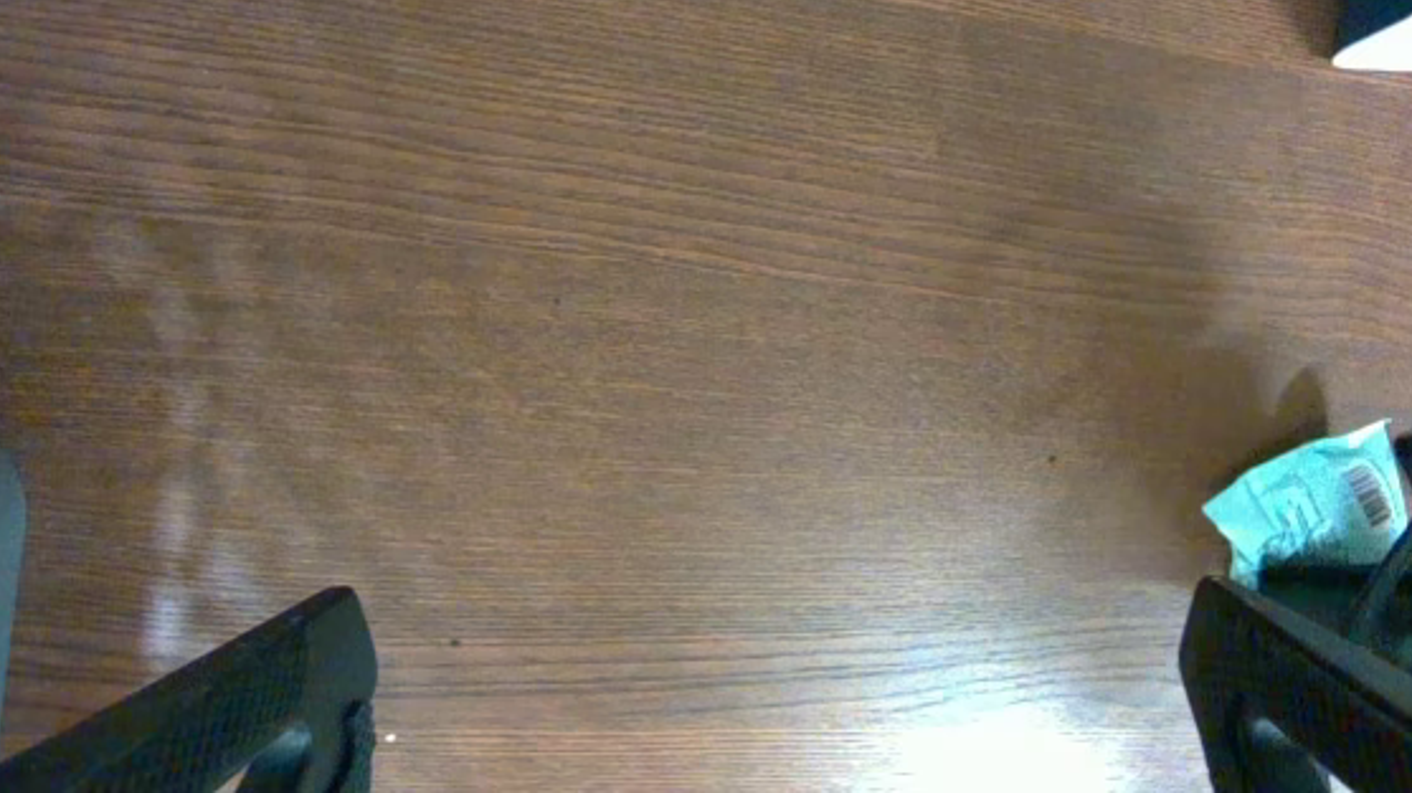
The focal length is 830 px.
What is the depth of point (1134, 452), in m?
0.34
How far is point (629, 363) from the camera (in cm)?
29.6
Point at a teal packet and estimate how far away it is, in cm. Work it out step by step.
Location: (1314, 510)
Opposite edges: (1290, 451), (1324, 563)
Apparent span = √((1324 - 1290)² + (563 - 451)²) = 117 px
Real span ≈ 4.7 cm
Depth = focal length · real span / apparent span = 830 · 4.7 / 117 = 33.3 cm
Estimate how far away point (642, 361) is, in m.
0.30
